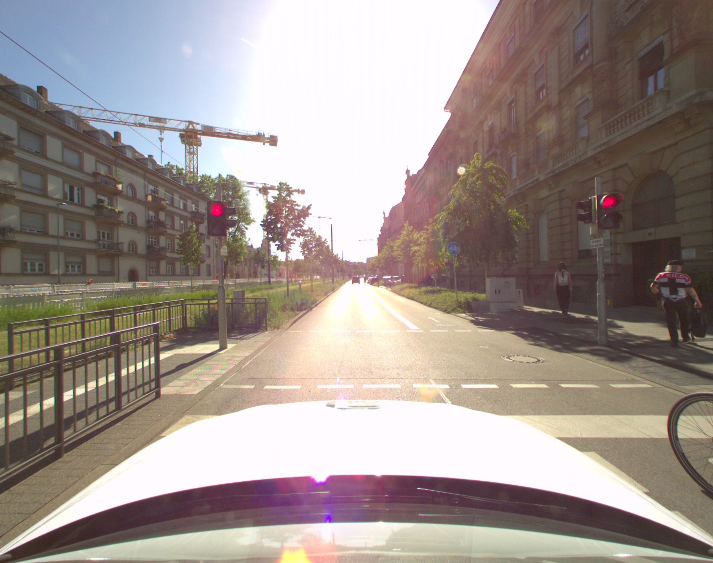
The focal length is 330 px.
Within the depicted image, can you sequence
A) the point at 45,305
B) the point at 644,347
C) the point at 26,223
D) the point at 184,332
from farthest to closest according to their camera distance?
1. the point at 26,223
2. the point at 45,305
3. the point at 184,332
4. the point at 644,347

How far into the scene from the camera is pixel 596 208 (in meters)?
14.4

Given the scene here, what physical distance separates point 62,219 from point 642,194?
3920 centimetres

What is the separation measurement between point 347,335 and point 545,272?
1433 cm

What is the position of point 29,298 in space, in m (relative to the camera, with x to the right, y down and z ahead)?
(-14.00, 0.72, 13.73)

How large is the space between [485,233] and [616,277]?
522 cm

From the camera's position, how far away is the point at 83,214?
29690mm

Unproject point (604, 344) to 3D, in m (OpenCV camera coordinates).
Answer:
(5.32, 1.33, 7.23)

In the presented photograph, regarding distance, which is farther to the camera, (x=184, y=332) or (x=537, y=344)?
(x=184, y=332)

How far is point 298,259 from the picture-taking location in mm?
76490

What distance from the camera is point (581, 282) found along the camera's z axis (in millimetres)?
15379

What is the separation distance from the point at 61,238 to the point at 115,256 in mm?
6055

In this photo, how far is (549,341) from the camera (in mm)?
7802

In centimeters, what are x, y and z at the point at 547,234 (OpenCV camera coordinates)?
(1062, -260, 1855)

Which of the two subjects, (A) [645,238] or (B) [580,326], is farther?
(A) [645,238]

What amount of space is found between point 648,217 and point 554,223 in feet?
16.3

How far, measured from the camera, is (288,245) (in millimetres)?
16727

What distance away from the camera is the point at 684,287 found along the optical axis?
680cm

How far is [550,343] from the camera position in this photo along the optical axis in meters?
7.66

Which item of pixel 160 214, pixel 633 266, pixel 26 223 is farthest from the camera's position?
pixel 160 214

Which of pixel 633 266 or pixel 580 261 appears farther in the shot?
pixel 580 261

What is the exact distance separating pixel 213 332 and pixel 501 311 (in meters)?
11.1

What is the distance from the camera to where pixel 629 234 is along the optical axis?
1290 cm
